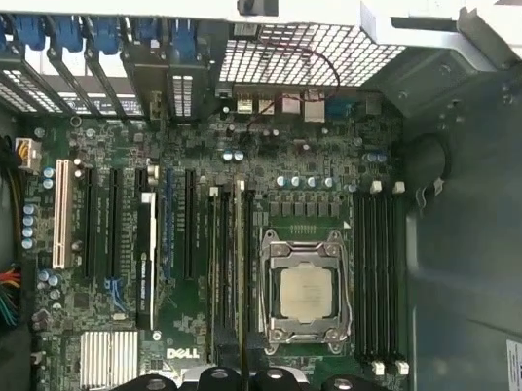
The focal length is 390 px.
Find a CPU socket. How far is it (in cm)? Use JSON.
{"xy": [306, 304], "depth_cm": 31.5}
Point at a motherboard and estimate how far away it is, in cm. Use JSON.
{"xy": [228, 238], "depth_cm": 32.1}
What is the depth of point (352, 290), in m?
0.327
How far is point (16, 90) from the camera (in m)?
0.260
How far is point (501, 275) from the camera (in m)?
0.234
